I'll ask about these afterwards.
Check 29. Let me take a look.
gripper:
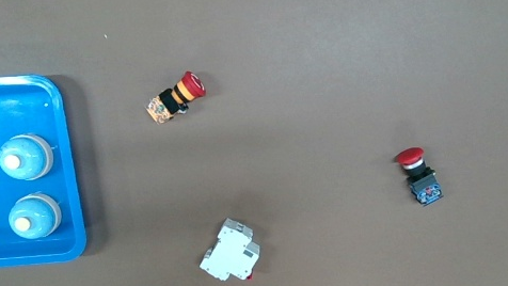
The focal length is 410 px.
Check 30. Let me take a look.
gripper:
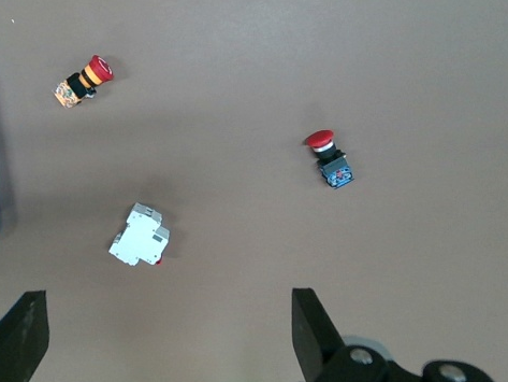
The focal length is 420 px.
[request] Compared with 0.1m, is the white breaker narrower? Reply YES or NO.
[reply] YES
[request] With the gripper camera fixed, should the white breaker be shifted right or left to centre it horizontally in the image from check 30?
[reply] right
